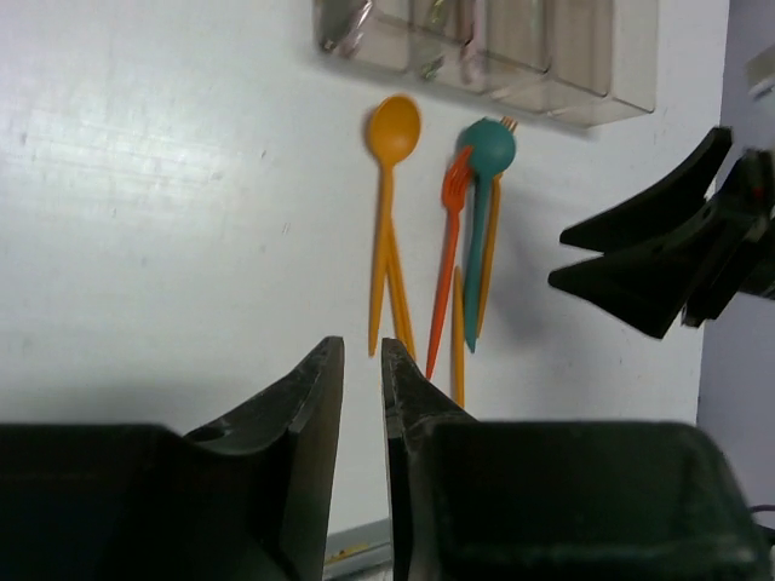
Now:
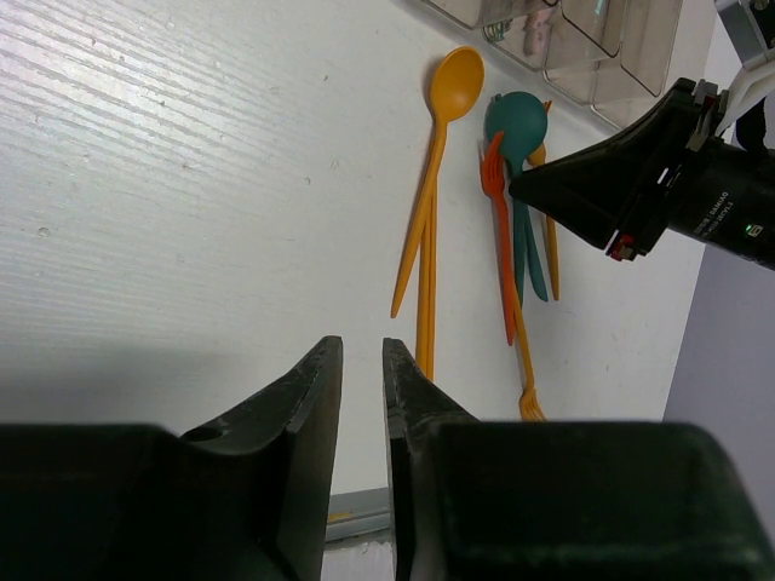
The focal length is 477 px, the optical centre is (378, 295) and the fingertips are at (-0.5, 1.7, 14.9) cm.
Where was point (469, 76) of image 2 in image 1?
[405, 121]
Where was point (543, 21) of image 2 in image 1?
[474, 52]
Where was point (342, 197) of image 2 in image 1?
[298, 256]
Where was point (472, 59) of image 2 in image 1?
[405, 105]
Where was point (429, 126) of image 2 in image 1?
[375, 172]
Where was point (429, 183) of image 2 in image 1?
[384, 224]
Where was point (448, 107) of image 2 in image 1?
[390, 151]
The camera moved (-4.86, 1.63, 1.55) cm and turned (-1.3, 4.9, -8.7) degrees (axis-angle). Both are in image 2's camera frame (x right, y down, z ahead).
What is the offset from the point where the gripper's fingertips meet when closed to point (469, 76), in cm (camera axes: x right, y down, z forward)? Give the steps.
In image 1: (405, 121)
Lens distortion: small
With the camera's turn undone = (405, 121) rotated by (1.3, -4.9, 8.7) degrees = (391, 112)
Disparity in x = 391 - 469 = -78 px
Pixels from centre = 391 - 378 = 13 px
Depth = (focal length * move right - pixels from centre * move ahead) / disparity = (477 * (-4.86) - 13 * 1.55) / (-78) = (-2318.22 - 20.15) / (-78) = -2338.37 / (-78) = 30.0 cm
Right of the camera = (x - centre x) * depth / focal length = (469 - 378) * 30.0 / 477 = 5.7 cm
Down from the camera = (y - centre y) * depth / focal length = (76 - 295) * 30.0 / 477 = -13.8 cm
Offset = (right, down, depth) - fingertips = (5.7, -13.8, 30.0) - (-0.5, 1.7, 14.9) = (6.2, -15.5, 15.1) cm
If I closed now, would that point be between the fingertips? no
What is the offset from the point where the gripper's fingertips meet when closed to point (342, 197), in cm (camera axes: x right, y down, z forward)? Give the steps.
In image 1: (298, 256)
Lens distortion: small
With the camera's turn undone = (298, 256) rotated by (1.3, -4.9, 8.7) degrees = (263, 229)
Disparity in x = 263 - 342 = -79 px
Pixels from centre = 263 - 378 = -115 px
Depth = (focal length * move right - pixels from centre * move ahead) / disparity = (477 * (-4.86) - (-115) * 1.55) / (-79) = (-2318.22 - (-178.25)) / (-79) = -2139.97 / (-79) = 27.1 cm
Right of the camera = (x - centre x) * depth / focal length = (342 - 378) * 27.1 / 477 = -2.0 cm
Down from the camera = (y - centre y) * depth / focal length = (197 - 295) * 27.1 / 477 = -5.6 cm
Offset = (right, down, depth) - fingertips = (-2.0, -5.6, 27.1) - (-0.5, 1.7, 14.9) = (-1.5, -7.3, 12.2) cm
If I closed now, would that point be between the fingertips? no
